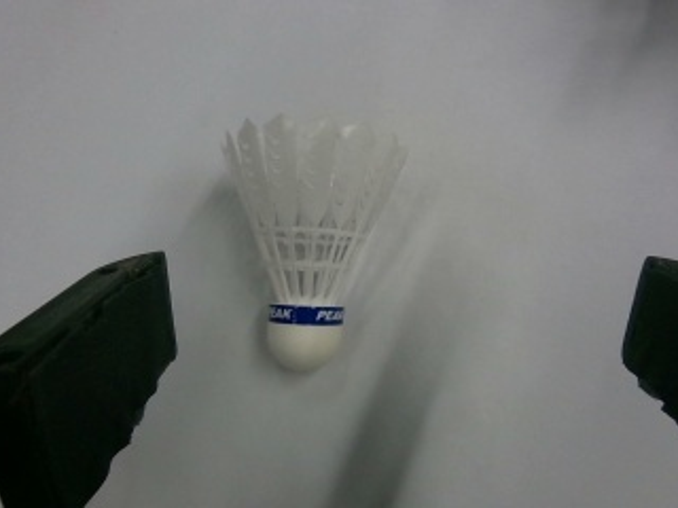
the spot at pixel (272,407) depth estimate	6.5 inches
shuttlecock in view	yes
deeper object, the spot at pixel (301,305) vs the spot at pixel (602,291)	the spot at pixel (602,291)
